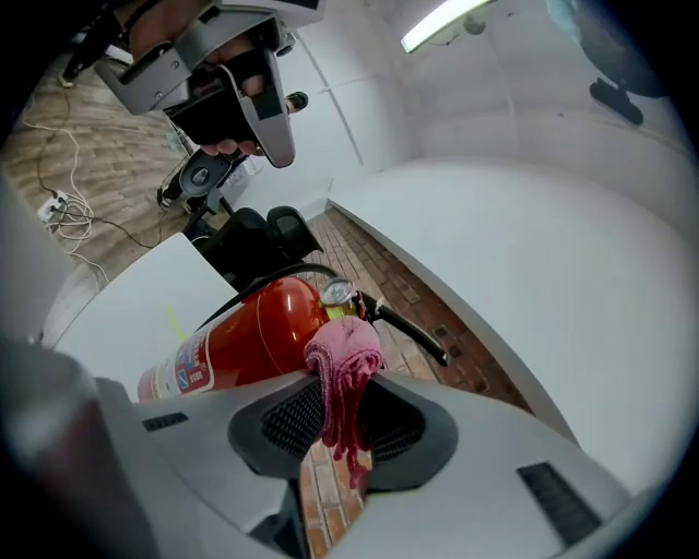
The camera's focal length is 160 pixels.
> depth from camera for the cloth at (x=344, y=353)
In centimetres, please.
It's roughly 9.6 cm from the lens.
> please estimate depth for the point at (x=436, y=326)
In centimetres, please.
Looks like 48.7 cm.
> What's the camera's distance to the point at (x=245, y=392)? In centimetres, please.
About 6.4 cm from the camera.
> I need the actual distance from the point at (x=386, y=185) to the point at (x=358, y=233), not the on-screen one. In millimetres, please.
My estimate is 699 mm.
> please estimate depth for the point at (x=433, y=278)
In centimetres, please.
That's 48.7 cm.
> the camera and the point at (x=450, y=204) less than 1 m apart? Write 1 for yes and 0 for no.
1
